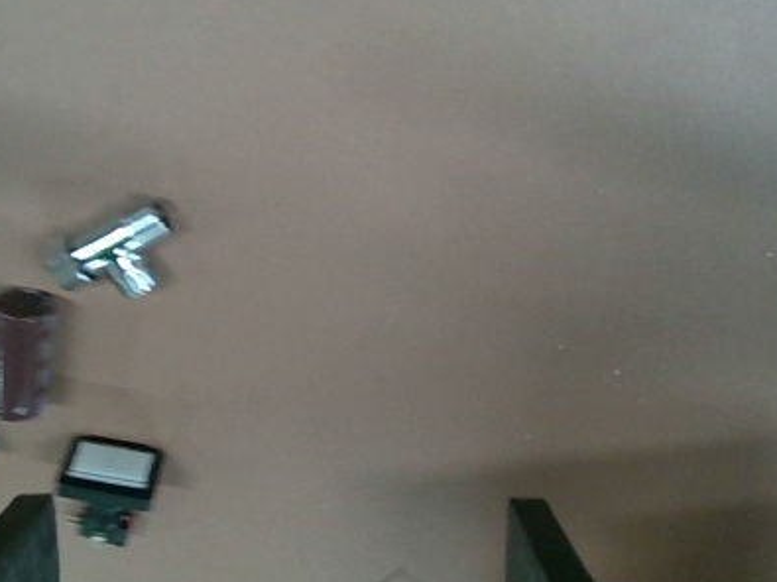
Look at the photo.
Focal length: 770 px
Straight-line range from the fingertips to the brown cylinder: 24.5 cm.
Straight-line range from the fingertips to the white-faced switch: 25.8 cm.
Straight-line range from the fingertips to the metal fitting: 21.7 cm.
